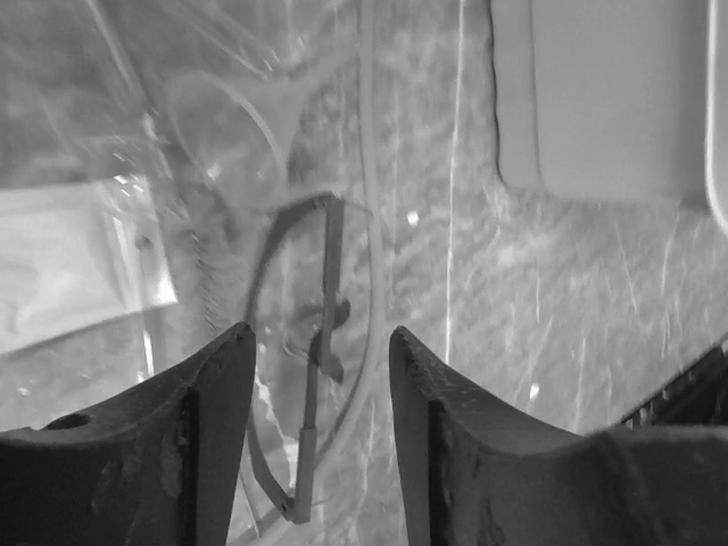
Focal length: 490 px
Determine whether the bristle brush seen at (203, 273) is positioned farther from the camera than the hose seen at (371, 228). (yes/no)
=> no
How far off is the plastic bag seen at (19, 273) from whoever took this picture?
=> roughly 17.9cm
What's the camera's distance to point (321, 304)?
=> roughly 26.3cm
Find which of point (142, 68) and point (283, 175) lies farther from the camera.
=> point (283, 175)
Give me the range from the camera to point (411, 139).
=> roughly 27.9cm
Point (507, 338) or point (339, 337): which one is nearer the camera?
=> point (339, 337)
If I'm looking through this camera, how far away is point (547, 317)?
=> roughly 34.7cm
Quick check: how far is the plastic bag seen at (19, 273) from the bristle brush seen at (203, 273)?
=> roughly 7.0cm
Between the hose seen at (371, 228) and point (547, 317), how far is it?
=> roughly 15.6cm
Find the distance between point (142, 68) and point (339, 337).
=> roughly 16.2cm
